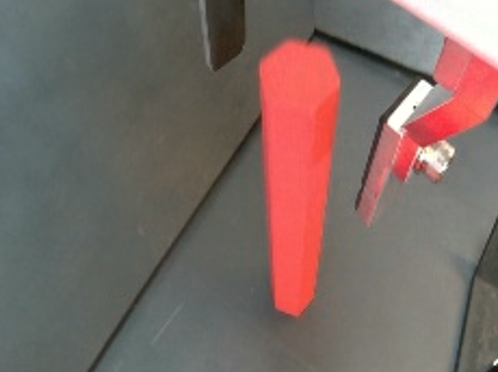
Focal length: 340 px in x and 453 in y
> 5 centimetres: is the tall slim red hexagon peg @ [302, 83] wider than that?
No.
> How long is the tall slim red hexagon peg @ [302, 83] in actual size? [centimetres]
About 14.7 centimetres.
> What distance is the tall slim red hexagon peg @ [302, 83] from the camera at? [centimetres]
About 12.9 centimetres.
